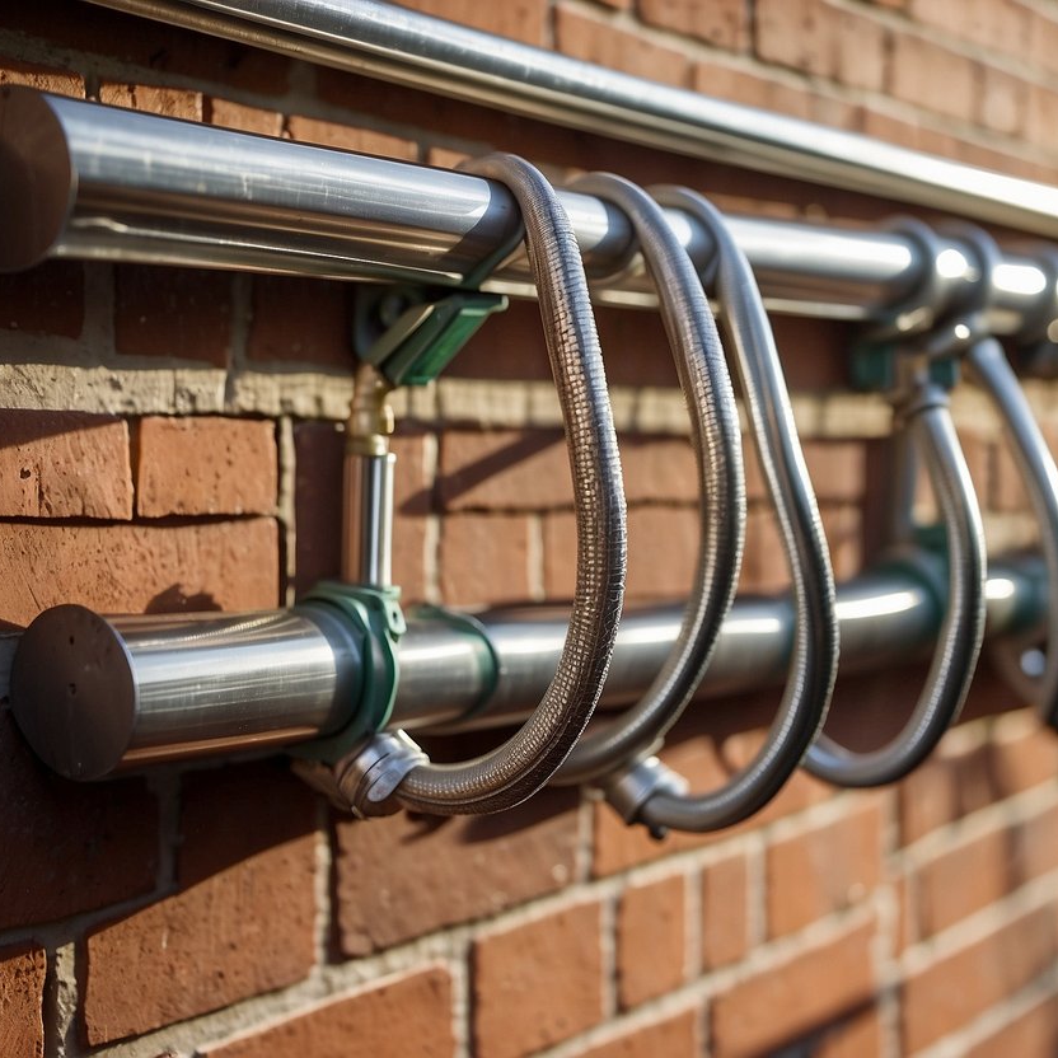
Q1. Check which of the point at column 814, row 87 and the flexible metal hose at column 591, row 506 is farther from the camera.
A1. The point at column 814, row 87.

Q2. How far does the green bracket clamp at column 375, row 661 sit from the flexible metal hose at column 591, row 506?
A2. ~0.22 metres.

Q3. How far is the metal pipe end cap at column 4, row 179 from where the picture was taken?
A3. ~1.07 metres.

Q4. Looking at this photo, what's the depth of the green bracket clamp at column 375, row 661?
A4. ~1.22 metres.

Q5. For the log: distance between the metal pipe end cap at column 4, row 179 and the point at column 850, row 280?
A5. ~0.67 metres.

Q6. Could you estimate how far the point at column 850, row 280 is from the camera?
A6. ~1.52 metres.

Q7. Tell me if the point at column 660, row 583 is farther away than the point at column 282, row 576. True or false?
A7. True.

